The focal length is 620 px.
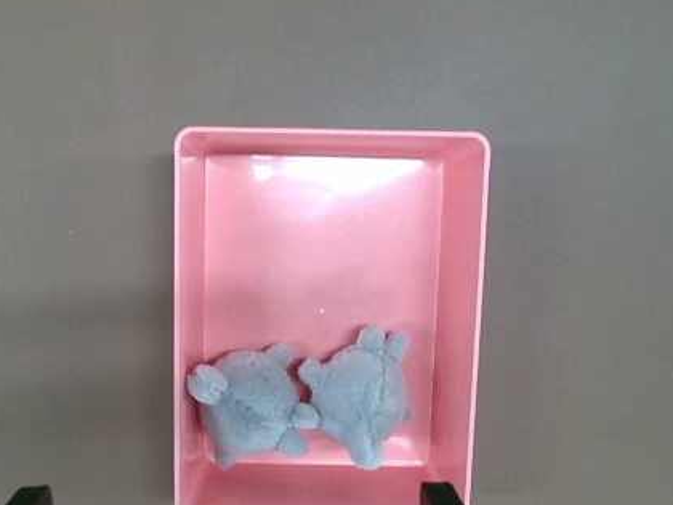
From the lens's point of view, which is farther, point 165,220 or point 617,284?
point 617,284

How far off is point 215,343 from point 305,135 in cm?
22.2

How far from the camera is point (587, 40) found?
1.903ft

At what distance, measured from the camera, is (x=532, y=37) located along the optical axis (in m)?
0.576

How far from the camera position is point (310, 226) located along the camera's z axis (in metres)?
0.577

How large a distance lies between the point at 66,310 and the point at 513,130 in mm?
447

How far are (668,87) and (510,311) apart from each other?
0.807 ft

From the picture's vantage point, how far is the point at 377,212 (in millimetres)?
580

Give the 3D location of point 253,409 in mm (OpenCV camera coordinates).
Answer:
(-71, 133, 519)

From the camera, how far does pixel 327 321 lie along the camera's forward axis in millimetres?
587

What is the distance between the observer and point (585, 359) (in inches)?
23.93

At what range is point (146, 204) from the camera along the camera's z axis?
56.3cm

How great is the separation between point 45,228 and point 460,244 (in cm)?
37.6

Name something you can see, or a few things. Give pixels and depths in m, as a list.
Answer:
- pink bin [314, 250]: 0.579 m

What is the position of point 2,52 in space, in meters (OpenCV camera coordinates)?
(-0.304, -0.183, 0.540)

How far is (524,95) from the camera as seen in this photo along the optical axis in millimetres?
580

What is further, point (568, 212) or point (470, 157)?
point (568, 212)
